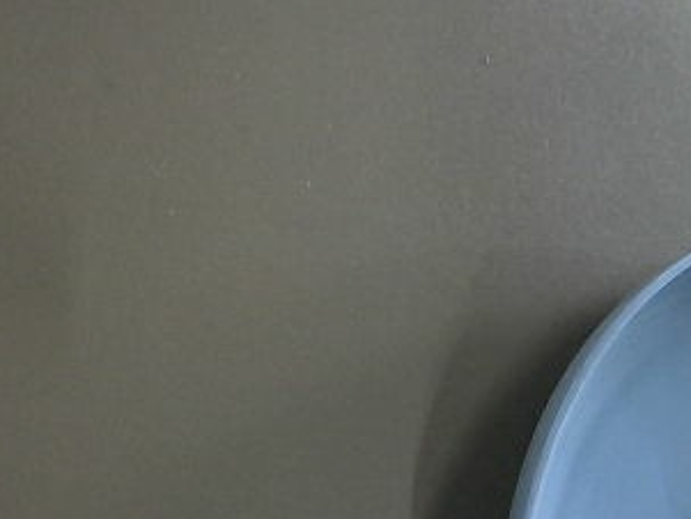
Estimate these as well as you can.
How much more distant than pixel (21, 414) is pixel (598, 370)? 4.9 centimeters
Could you check which is nearer to the camera, pixel (655, 448) or pixel (200, 138)? pixel (200, 138)
What's the distance to pixel (343, 102) from the camera position? 27.1 centimeters
Compute the depth of pixel (141, 398) in camera coordinates. 24.8 centimeters
How far off is pixel (393, 318) from whoever took this picture? 27.8 centimeters
What distance is there between pixel (343, 102) and pixel (598, 370)? 9.8 centimeters
